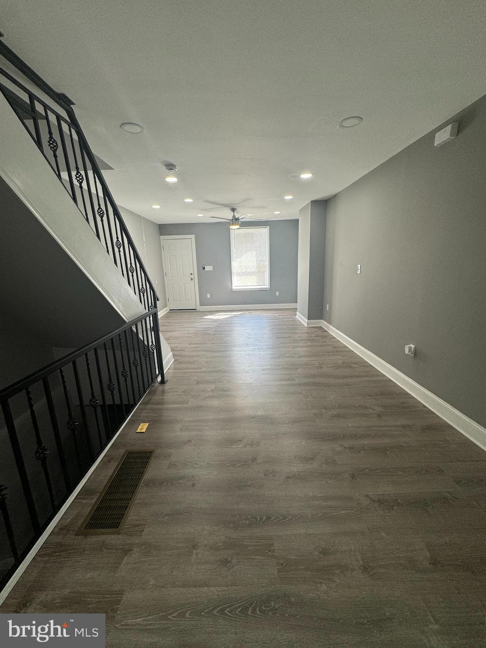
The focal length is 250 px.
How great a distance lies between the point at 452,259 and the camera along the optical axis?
2219 millimetres

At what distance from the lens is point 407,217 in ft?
9.03

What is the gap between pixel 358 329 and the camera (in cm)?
399

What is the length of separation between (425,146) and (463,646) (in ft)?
11.2

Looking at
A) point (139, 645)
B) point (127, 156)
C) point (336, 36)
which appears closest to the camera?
point (139, 645)

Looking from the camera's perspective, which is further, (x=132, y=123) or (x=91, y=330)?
(x=91, y=330)

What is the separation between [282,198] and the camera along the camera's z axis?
4.76 meters

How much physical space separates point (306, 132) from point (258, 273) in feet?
17.7

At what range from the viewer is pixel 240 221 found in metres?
6.96

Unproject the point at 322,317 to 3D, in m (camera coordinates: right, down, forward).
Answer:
(1.76, -0.15, 5.65)

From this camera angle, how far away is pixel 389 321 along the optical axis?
3.18m

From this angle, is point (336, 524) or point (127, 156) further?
point (127, 156)

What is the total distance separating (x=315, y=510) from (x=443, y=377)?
1777mm

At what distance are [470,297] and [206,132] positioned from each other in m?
2.65

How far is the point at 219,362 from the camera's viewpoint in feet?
12.4

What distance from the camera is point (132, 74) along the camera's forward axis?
156 cm

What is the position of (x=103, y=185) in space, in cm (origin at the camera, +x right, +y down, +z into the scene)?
(-117, -116, 212)

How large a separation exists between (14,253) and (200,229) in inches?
243

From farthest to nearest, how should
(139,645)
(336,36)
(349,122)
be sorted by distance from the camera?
(349,122) > (336,36) > (139,645)

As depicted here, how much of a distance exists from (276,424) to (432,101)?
2817 millimetres

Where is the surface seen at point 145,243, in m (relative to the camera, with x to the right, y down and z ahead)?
(-2.45, -2.04, 6.39)

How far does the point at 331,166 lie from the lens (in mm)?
3139

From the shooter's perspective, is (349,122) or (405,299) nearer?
(349,122)
